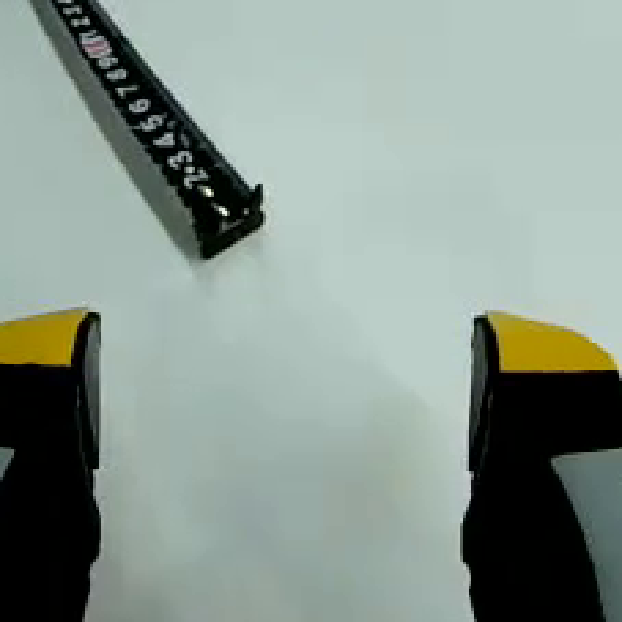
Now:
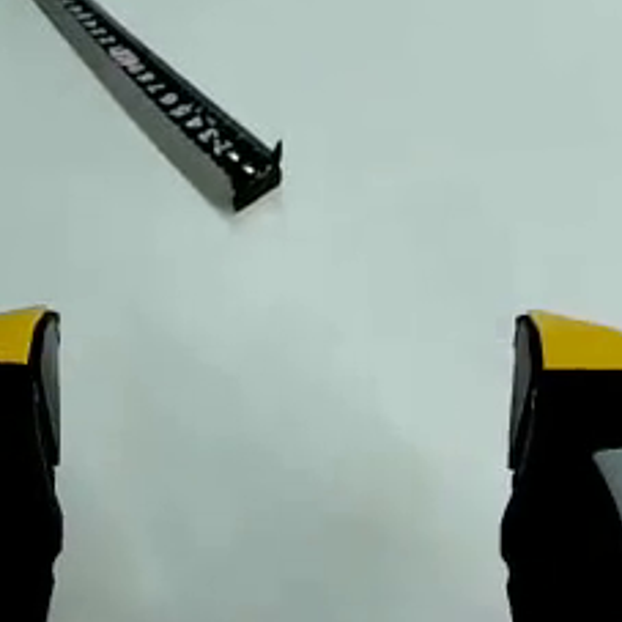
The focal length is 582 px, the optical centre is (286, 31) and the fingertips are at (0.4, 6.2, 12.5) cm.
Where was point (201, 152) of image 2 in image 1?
[167, 182]
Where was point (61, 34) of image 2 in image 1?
[34, 8]
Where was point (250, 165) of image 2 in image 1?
[225, 206]
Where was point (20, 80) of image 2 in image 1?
out of view
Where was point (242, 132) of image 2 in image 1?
[220, 162]
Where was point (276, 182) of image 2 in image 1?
[255, 224]
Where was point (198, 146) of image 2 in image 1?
[165, 174]
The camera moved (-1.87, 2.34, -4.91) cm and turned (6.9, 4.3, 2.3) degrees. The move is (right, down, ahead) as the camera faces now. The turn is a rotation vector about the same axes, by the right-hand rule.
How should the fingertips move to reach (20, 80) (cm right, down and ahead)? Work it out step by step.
Same point in image 1: out of view, so can't triangulate
Estimated depth ≈ 27.8 cm
Right of the camera ≈ -13.7 cm
Down from the camera ≈ 2.6 cm
From the fingertips = (right, down, depth) - fingertips = (-13.7, 2.6, 27.8) - (0.4, 6.2, 12.5) = (-14.1, -3.6, 15.3) cm
Would closing now pinch that exact spot? no
